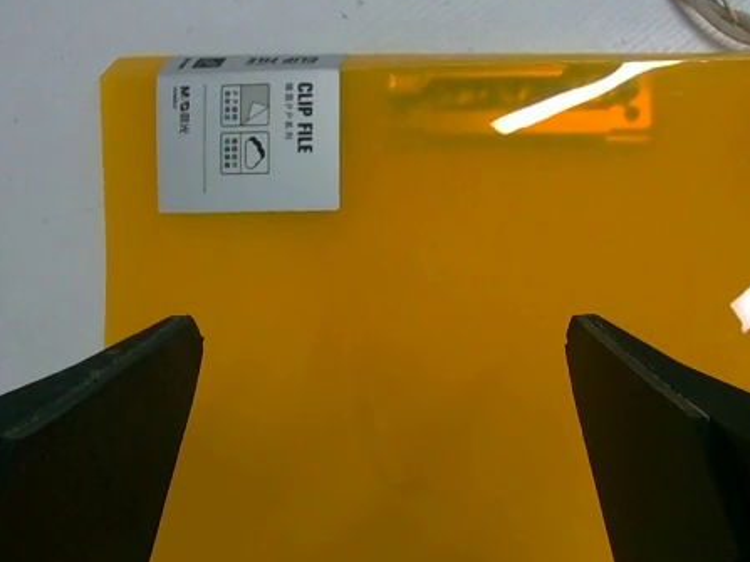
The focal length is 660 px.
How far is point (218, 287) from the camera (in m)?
0.25
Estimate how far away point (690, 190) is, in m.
0.24
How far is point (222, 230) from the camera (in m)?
0.25
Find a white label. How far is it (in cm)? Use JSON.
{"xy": [250, 135], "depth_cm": 24.3}
